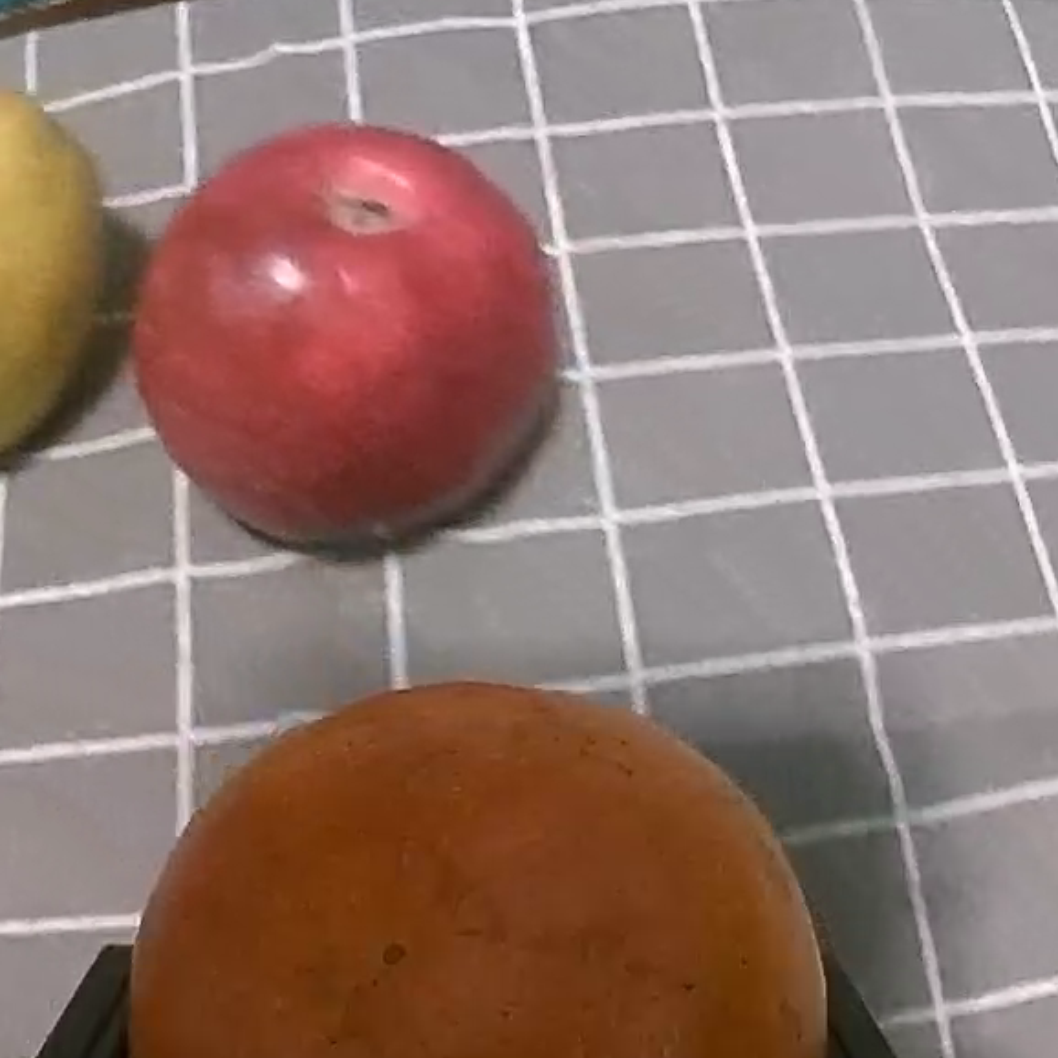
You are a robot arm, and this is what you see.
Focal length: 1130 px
Suppose a radar at the camera lens pinged once. Would the echo off the large orange seen at 476,1036 arrive after the echo off the red apple seen at 345,310? Answer in JSON.
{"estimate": "no"}
Rotating the picture 90 degrees counterclockwise, which would sit farther right, the large orange seen at 476,1036 or the red apple seen at 345,310? Answer in JSON.
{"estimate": "the large orange"}
Which side edge, left or right, could the red apple seen at 345,310 reach only after the longer sideways trip? Answer in JSON.
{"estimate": "right"}
Reading the image line by line, starting at the top like a page of text, which of the red apple seen at 345,310 or the large orange seen at 476,1036 comes later? Answer in JSON.
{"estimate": "the large orange"}
